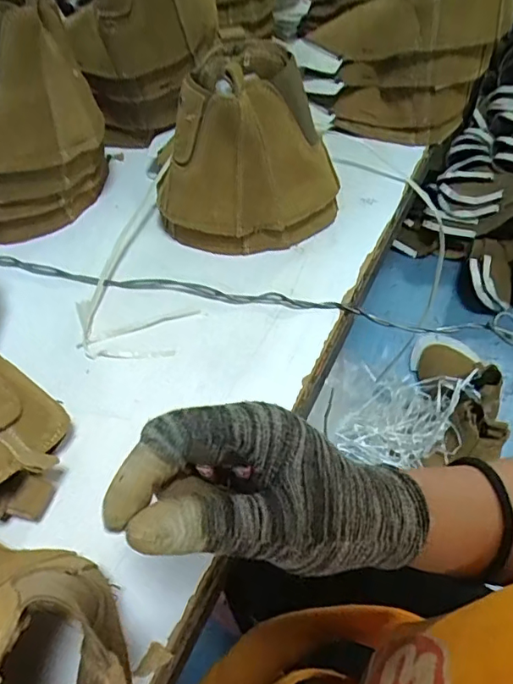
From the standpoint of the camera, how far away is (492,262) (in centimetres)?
153.5

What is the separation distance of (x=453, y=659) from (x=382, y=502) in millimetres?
74

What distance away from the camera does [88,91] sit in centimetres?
51.5

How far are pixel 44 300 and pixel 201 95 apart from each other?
8.81 inches

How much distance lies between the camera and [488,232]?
1643 mm

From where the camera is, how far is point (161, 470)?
0.212 metres

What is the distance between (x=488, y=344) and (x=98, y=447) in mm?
1314

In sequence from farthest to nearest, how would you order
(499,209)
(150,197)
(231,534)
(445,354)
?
(499,209) → (445,354) → (150,197) → (231,534)

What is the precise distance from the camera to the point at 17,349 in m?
0.443

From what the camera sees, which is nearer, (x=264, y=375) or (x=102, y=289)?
(x=264, y=375)

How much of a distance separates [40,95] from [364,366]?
102.4cm

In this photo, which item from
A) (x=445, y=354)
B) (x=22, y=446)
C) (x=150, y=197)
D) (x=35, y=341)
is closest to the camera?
(x=22, y=446)

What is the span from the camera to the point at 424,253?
1695mm

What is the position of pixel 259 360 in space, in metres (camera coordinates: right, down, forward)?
(0.002, 0.015, 0.428)

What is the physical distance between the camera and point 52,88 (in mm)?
462

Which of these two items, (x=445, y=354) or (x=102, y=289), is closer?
(x=102, y=289)

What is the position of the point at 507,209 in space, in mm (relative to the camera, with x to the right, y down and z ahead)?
(760, -401, 1605)

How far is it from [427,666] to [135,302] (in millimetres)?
349

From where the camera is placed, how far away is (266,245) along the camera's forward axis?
50.8 cm

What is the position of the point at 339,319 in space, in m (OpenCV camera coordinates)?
(0.071, -0.019, 0.456)

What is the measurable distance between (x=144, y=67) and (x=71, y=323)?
0.287 meters

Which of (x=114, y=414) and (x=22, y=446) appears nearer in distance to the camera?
(x=22, y=446)

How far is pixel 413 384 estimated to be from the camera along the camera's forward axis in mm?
1279
